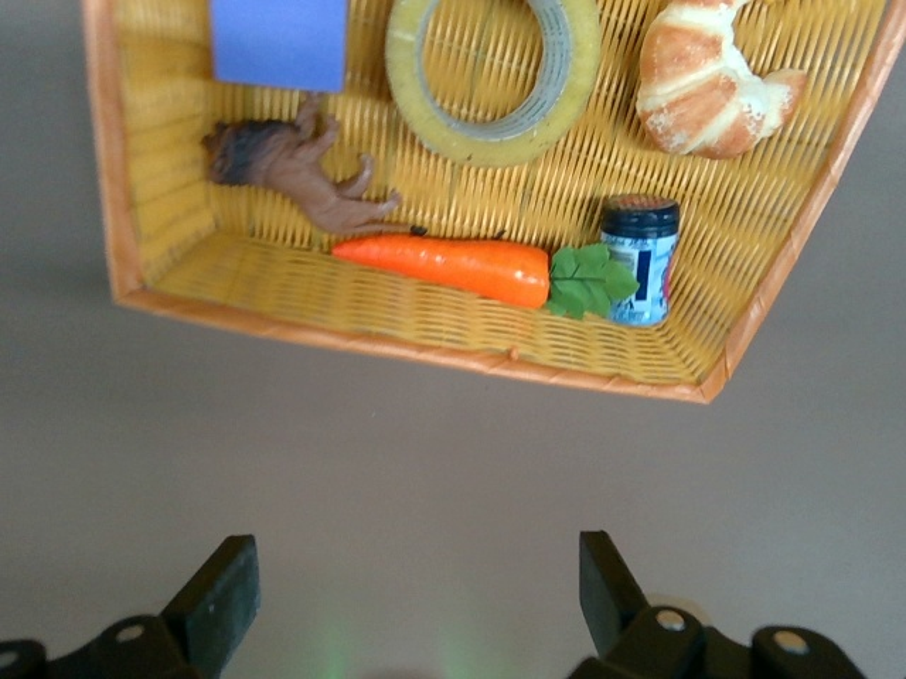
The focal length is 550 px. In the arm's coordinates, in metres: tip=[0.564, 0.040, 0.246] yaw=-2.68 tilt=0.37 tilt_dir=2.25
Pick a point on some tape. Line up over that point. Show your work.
Tape: pixel (511, 140)
Spot straight below the gripper: (408, 278)
Offset right in the image ≈ 0.060 m
Offset up in the image ≈ 0.089 m
Image right, in the arm's axes = (cos(yaw), sin(yaw)) = (cos(-2.68), sin(-2.68)) = (-0.895, -0.445)
Image up, in the arm's axes = (-sin(yaw), cos(yaw)) = (0.445, -0.895)
Move = offset right · image right + offset up · image up = 0.060 · (-0.895, -0.445) + 0.089 · (0.445, -0.895) = (-0.014, -0.106) m
Goal = tip + move = (0.564, 0.040) + (-0.014, -0.106) = (0.550, -0.066) m
Length of the move = √((-0.014)² + (-0.106)²) = 0.107 m
Lined up before moving (within 0.02 m)? 0.107 ≥ 0.02, so no
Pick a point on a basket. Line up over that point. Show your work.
Basket: pixel (231, 258)
Spot straight below the gripper: (408, 278)
Offset right in the image ≈ -0.108 m
Offset up in the image ≈ 0.020 m
Image right, in the arm's axes = (cos(yaw), sin(yaw)) = (cos(-2.68), sin(-2.68)) = (-0.895, -0.445)
Image up, in the arm's axes = (-sin(yaw), cos(yaw)) = (0.445, -0.895)
Move = offset right · image right + offset up · image up = -0.108 · (-0.895, -0.445) + 0.020 · (0.445, -0.895) = (0.106, 0.030) m
Goal = tip + move = (0.564, 0.040) + (0.106, 0.030) = (0.670, 0.070) m
Length of the move = √(0.106² + 0.030²) = 0.110 m
Lined up before moving (within 0.02 m)? 0.110 ≥ 0.02, so no
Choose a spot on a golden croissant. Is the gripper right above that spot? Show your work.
Golden croissant: pixel (702, 105)
Spot straight below the gripper: (408, 278)
Offset right in the image ≈ 0.168 m
Offset up in the image ≈ 0.106 m
Image right, in the arm's axes = (cos(yaw), sin(yaw)) = (cos(-2.68), sin(-2.68)) = (-0.895, -0.445)
Image up, in the arm's axes = (-sin(yaw), cos(yaw)) = (0.445, -0.895)
Move = offset right · image right + offset up · image up = 0.168 · (-0.895, -0.445) + 0.106 · (0.445, -0.895) = (-0.103, -0.170) m
Goal = tip + move = (0.564, 0.040) + (-0.103, -0.170) = (0.461, -0.130) m
Length of the move = √((-0.103)² + (-0.170)²) = 0.199 m
Lined up (within 0.02 m)? 0.199 ≥ 0.02, so no
